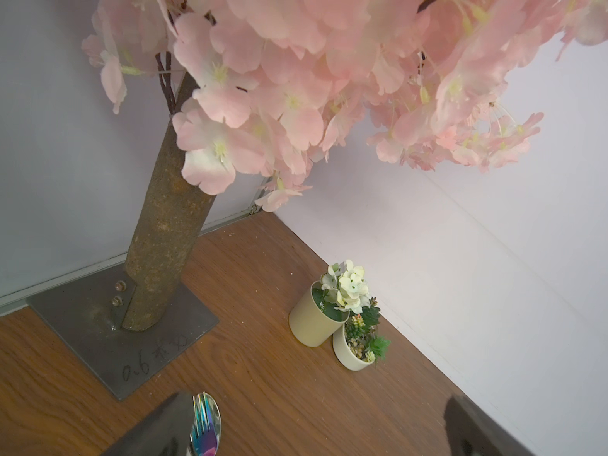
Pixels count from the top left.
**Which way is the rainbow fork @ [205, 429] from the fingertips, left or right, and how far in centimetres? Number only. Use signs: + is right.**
-12.0

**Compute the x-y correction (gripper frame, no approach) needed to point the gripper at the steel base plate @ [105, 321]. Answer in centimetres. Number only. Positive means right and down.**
-24.1, 11.3

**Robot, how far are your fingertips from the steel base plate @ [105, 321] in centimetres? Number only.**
31.4

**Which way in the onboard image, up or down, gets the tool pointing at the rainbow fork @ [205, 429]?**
down

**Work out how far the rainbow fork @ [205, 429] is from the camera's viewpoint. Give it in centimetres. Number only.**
28.0

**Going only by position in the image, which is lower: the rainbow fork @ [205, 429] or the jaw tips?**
the rainbow fork @ [205, 429]

